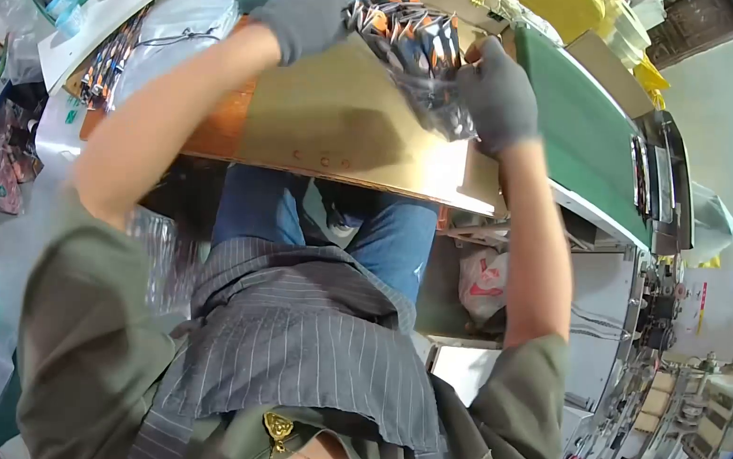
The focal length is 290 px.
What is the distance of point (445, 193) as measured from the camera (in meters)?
0.515

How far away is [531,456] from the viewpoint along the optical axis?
14.3cm

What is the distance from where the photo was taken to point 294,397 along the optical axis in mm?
144

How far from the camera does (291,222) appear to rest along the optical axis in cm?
51.1

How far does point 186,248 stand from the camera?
698 mm

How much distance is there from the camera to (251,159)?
0.450 m

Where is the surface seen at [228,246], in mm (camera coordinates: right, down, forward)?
(-227, 30, 440)

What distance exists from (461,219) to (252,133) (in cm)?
75.0

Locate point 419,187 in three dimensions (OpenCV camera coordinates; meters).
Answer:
(0.097, -0.076, 0.518)

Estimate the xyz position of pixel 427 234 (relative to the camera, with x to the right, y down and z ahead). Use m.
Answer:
(0.116, 0.011, 0.543)

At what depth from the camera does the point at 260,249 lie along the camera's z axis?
1.444 ft

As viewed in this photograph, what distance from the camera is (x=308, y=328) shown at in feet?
0.692

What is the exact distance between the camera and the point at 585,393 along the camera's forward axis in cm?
94.3

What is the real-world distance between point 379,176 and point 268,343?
0.362m

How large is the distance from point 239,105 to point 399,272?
40.9 cm
